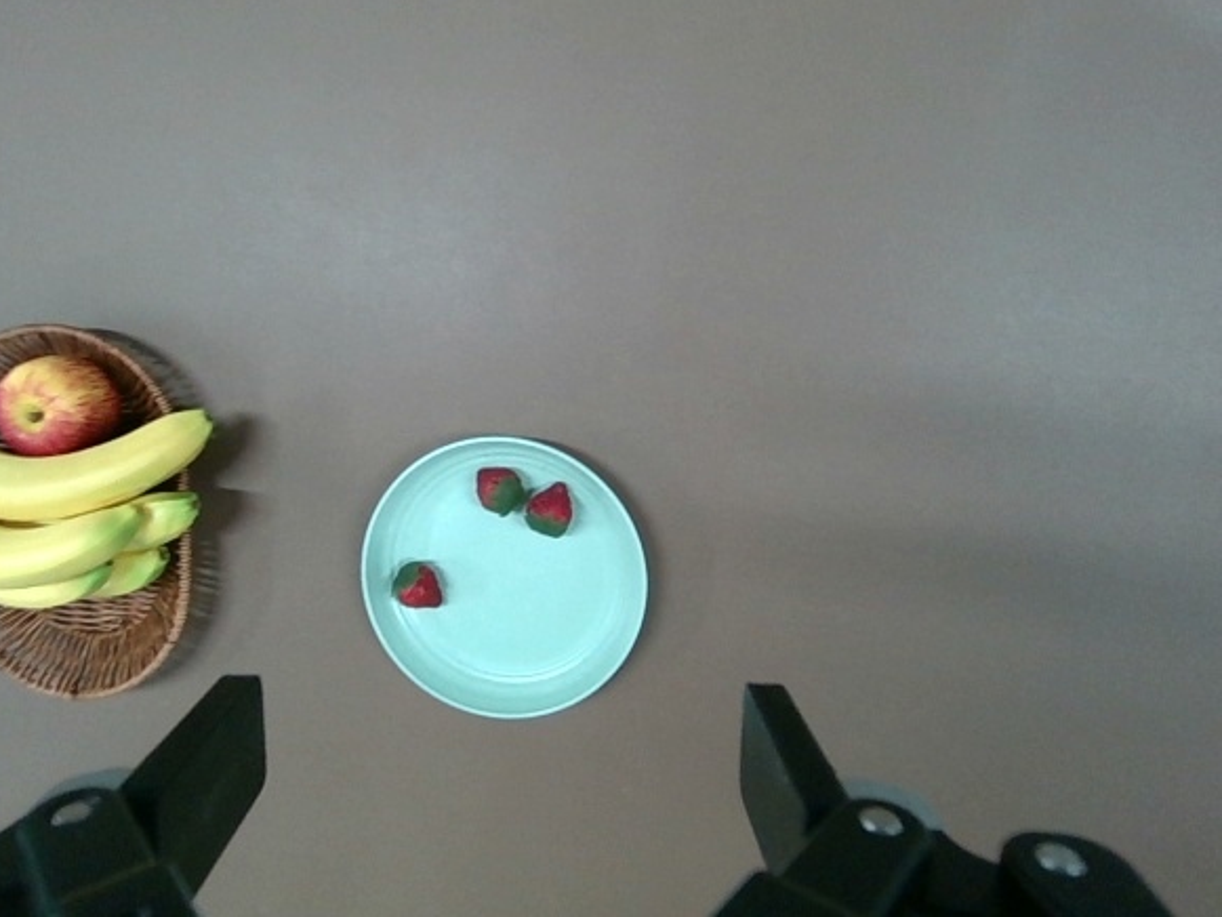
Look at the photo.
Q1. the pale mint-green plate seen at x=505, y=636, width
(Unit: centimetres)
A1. 20.1 cm.

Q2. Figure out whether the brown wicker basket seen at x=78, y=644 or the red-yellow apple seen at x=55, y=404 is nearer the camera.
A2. The red-yellow apple.

